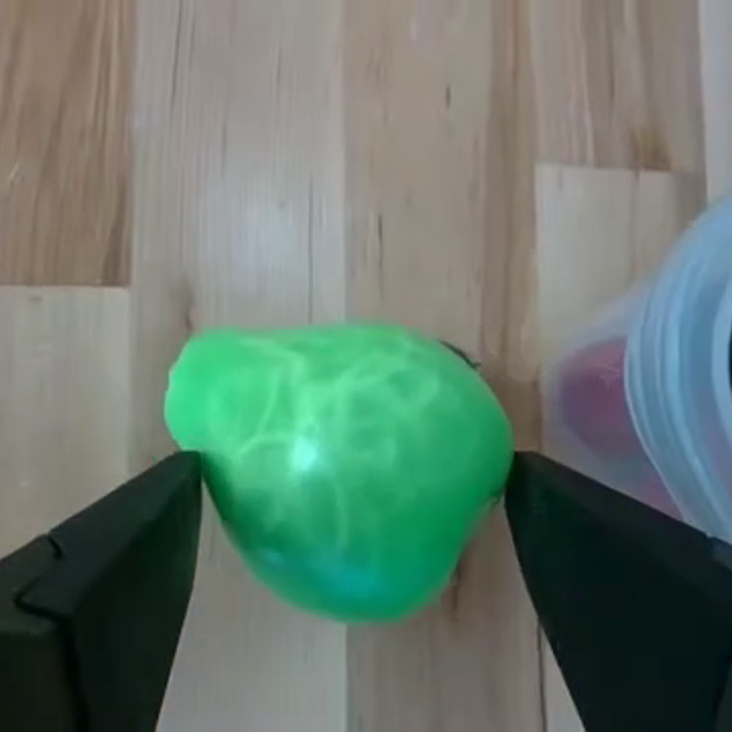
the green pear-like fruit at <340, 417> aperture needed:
1.8 inches
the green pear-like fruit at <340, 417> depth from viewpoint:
3.8 inches
